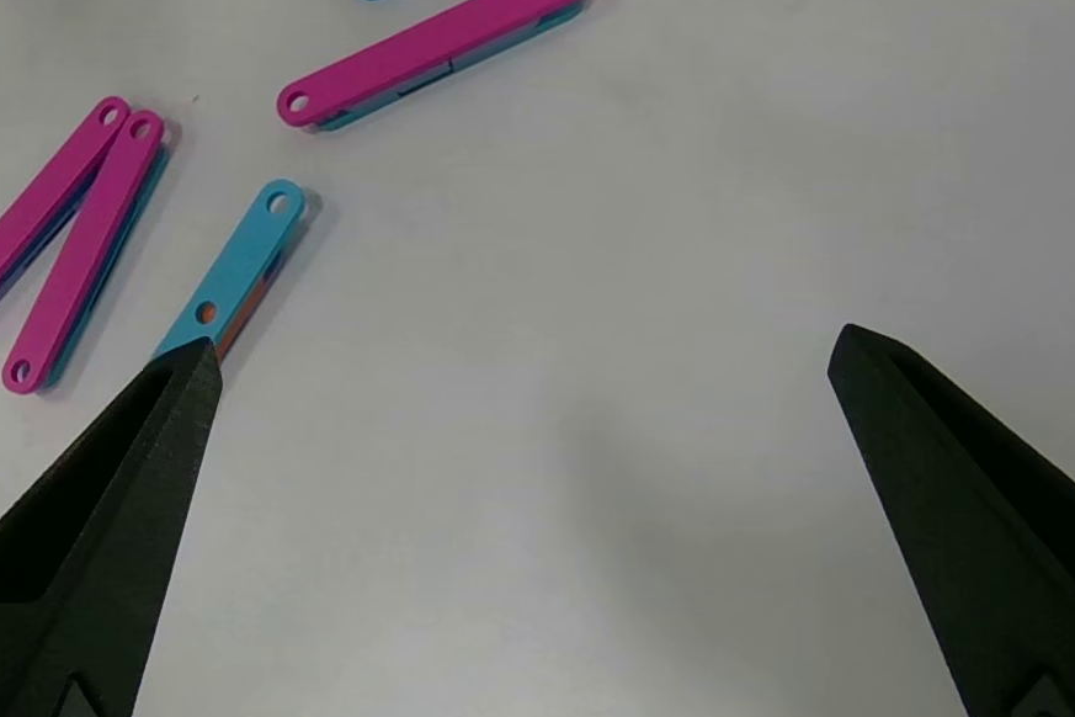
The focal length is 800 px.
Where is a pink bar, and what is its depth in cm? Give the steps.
Location: (110, 197)
Opposite edges: (17, 392), (151, 112)
Size in pixels = sqrt((151 - 17)**2 + (392 - 112)**2) = 310 px
Actual size ~ 12.8 cm
Distance from the camera = focal length * actual size / size in pixels = 800 * 12.8 / 310 = 33.0 cm
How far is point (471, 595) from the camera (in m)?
0.255
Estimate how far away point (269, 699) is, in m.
0.264
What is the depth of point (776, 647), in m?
0.228
